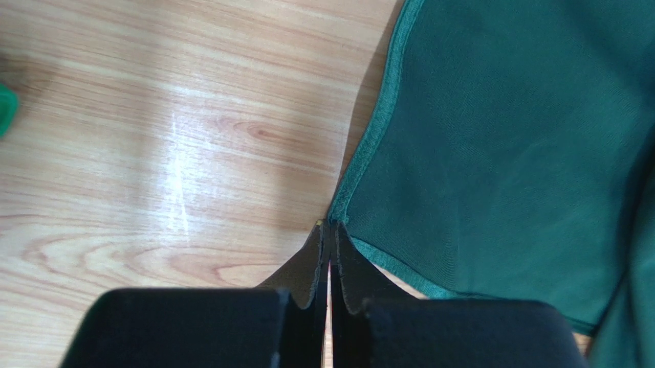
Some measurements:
range to point 615,35 (metres) = 0.14
true distance point 69,161 to point 498,145 (metres) = 0.18
camera-to-point 255,147 distance (metres) = 0.14
farther target (point 69,161, point 498,145) = point 498,145
camera distance difference point 555,265 vs point 342,200 (metres) = 0.03
point 255,147 → point 406,198 length (metres) = 0.07
sensor-to-point 406,198 distance (metres) = 0.15
point 555,265–point 615,35 distance (metres) = 0.12
